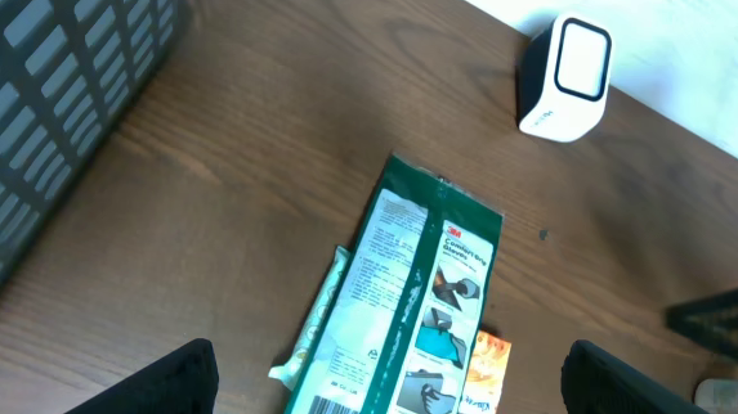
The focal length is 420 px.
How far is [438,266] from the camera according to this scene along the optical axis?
0.386 m

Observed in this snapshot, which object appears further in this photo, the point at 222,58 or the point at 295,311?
the point at 222,58

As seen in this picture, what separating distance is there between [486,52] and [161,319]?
18.23 inches

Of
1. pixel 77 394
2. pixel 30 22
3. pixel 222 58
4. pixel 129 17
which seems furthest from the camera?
pixel 222 58

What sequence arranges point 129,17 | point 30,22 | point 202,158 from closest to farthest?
point 30,22 < point 129,17 < point 202,158

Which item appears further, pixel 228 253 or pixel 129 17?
pixel 228 253

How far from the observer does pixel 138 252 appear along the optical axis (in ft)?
1.115

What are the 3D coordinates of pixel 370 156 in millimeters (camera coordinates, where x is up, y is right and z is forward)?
(52, 2, 430)

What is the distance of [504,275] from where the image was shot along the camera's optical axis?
1.447ft

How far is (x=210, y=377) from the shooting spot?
9.8cm

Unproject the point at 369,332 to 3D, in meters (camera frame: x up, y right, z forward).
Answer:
(-0.102, 0.000, 0.339)

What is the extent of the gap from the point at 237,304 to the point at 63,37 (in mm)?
221

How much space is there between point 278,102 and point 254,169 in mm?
75

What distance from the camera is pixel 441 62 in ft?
1.626

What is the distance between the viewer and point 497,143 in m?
0.489

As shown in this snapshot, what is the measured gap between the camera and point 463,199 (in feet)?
1.439

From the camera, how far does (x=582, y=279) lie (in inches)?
18.62

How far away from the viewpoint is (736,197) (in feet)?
2.003

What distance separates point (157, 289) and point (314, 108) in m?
0.219

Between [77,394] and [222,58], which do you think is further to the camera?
[222,58]

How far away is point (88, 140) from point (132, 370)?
0.171 metres

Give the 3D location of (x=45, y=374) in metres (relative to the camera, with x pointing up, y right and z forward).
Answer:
(-0.119, -0.228, 0.300)

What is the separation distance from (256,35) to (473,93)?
250 mm
